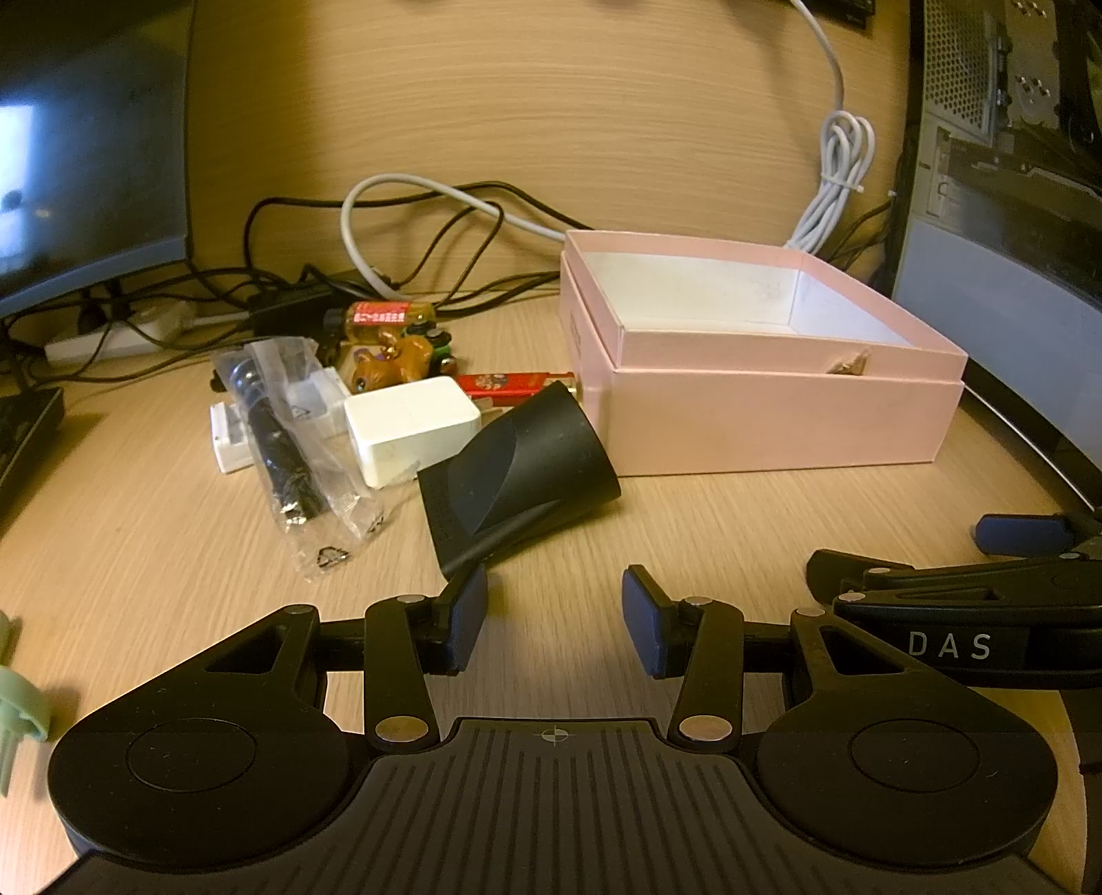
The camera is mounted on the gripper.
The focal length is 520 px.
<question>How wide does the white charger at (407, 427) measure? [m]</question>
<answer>0.055 m</answer>
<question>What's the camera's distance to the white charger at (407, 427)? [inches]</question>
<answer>8.3 in</answer>
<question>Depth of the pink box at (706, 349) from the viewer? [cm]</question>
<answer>19.2 cm</answer>
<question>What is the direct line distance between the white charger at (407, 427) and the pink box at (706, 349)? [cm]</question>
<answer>12.4 cm</answer>
